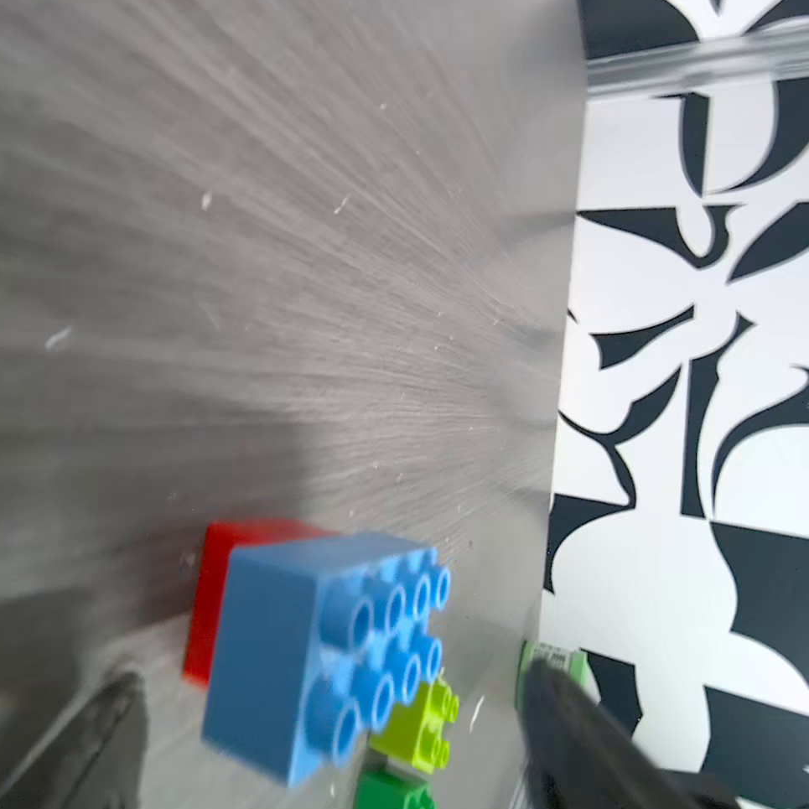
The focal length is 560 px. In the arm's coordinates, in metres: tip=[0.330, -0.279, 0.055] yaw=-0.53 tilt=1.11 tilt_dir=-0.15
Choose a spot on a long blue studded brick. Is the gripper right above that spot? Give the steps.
Long blue studded brick: at (293, 676)
Going straight down, the gripper lands at: (328, 704)
Gap right in the picture: about -0.007 m
Gap up in the picture: about 0.008 m
Picture right, in the arm's axes = (cos(yaw), sin(yaw)) = (cos(-0.53), sin(-0.53)) = (0.863, -0.506)
Picture up, in the arm's axes = (-sin(yaw), cos(yaw)) = (0.506, 0.863)
Move = gap right * picture right + gap up * picture up = -0.007 * (0.863, -0.506) + 0.008 * (0.506, 0.863) = (-0.002, 0.010) m
New position = tip + move = (0.330, -0.279) + (-0.002, 0.010) = (0.328, -0.269) m
Distance to move = sqrt((-0.002)^2 + 0.010^2) = 0.010 m
Lined up (within 0.02 m)? 0.010 < 0.02, so yes
